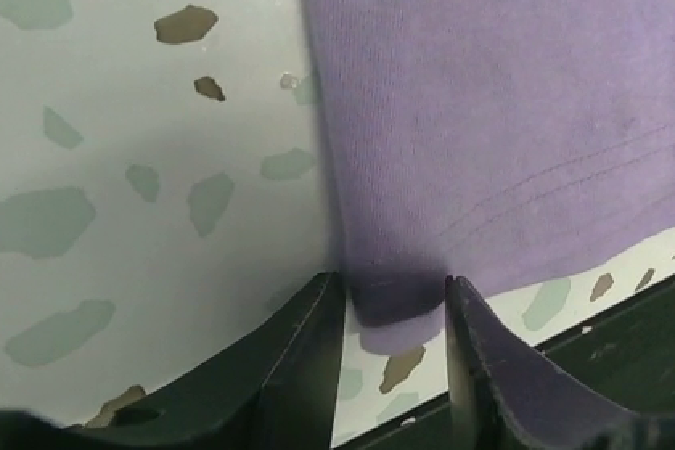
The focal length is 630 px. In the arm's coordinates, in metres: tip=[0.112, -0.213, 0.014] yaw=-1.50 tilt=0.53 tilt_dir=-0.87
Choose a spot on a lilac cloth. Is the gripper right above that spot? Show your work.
Lilac cloth: at (603, 12)
Where the gripper would land: (388, 280)
Gap right in the image: about 0.056 m
Gap up in the image: about 0.057 m
Image right, in the arm's axes = (cos(yaw), sin(yaw)) = (cos(-1.50), sin(-1.50)) = (0.071, -0.997)
Image up, in the arm's axes = (-sin(yaw), cos(yaw)) = (0.997, 0.071)
Move = gap right * image right + gap up * image up = 0.056 * (0.071, -0.997) + 0.057 * (0.997, 0.071) = (0.061, -0.052) m
Goal = tip + move = (0.112, -0.213) + (0.061, -0.052) = (0.173, -0.265) m
Distance to move = sqrt(0.061^2 + (-0.052)^2) = 0.080 m
Lined up (within 0.02 m)? 0.080 >= 0.02, so no
